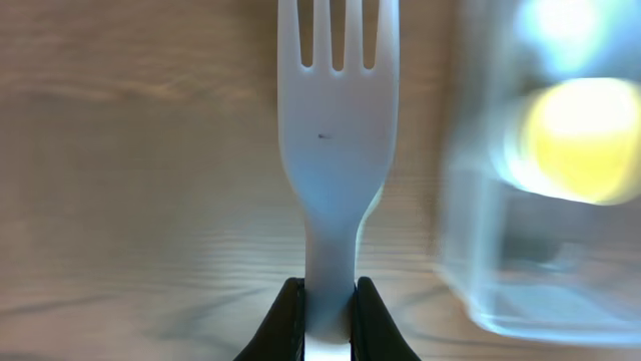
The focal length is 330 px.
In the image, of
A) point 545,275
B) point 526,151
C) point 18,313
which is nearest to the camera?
point 526,151

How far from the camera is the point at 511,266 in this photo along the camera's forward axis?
34.3 cm

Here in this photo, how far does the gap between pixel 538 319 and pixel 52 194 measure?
501 millimetres

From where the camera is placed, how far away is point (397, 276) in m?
0.330

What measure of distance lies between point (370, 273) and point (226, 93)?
221 millimetres

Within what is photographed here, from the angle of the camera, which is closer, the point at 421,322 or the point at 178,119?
the point at 178,119

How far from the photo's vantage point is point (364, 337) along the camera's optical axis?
0.063m

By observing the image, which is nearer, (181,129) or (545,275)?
(181,129)

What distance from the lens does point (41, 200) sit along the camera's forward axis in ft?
0.940

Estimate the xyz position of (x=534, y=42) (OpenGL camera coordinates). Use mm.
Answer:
(211, 138, -322)

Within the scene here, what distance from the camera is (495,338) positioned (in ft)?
1.141

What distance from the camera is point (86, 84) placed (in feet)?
0.930

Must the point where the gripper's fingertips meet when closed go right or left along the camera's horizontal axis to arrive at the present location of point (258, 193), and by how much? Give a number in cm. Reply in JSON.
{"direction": "left", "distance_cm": 6.0}

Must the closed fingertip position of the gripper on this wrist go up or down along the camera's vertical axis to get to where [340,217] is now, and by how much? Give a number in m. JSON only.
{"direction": "up", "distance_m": 0.024}

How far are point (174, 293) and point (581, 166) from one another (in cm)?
34.3

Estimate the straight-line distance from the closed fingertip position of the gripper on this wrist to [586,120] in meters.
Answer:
0.212

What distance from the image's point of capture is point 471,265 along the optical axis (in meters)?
0.338

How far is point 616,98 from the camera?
0.662ft

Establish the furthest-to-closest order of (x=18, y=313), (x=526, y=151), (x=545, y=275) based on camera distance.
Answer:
(x=545, y=275) → (x=18, y=313) → (x=526, y=151)

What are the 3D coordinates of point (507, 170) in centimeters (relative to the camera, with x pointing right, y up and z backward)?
(19.0, 1.0, -33.3)

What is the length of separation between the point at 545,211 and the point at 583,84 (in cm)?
18.3

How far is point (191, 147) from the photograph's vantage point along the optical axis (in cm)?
29.8

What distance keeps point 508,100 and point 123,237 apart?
396mm

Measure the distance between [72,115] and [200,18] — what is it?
142 mm

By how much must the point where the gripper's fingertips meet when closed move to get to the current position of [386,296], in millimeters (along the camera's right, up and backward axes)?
(65, -83, -235)

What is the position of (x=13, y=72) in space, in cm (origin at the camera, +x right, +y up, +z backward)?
(-26.5, 9.3, -27.6)
